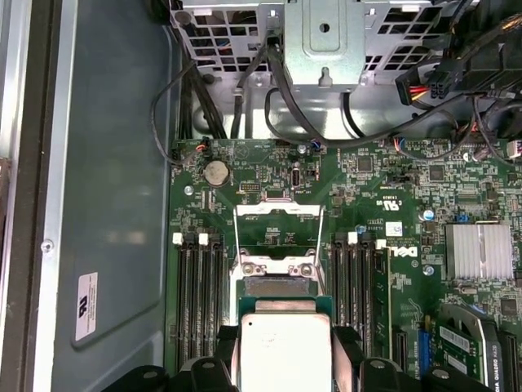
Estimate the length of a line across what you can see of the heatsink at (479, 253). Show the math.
Physical size ≈ 4.1 cm
Opposite edges: (479, 225), (480, 278)
Size in the image = √((480 - 479)² + (278 - 225)²) = 53 px
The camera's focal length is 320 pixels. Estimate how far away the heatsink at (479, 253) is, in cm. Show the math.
Distance = focal length · physical size / size in the image = 320 · 4.1 / 53 = 24.8 cm
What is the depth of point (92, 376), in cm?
16.3
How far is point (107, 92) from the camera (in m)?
0.167
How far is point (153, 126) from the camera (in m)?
0.237
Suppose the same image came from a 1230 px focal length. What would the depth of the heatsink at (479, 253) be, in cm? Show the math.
Distance = focal length · physical size / size in the image = 1230 · 4.1 / 53 = 95.2 cm
